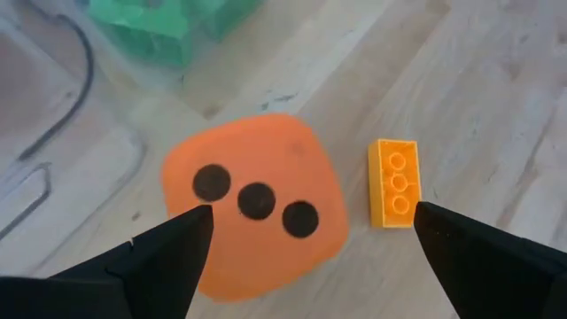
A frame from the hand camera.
Need the left-right offset of the die wrt the fingertips.
a: left: 2.3 centimetres b: right: 2.3 centimetres
a
whats the distance to the brick from the gripper fingers
a: 26.3 centimetres b: 12.4 centimetres c: 5.8 centimetres
b
Tool tip moves 4 centimetres along its heading. Still short of the die afterwards?
a: Yes b: No
b
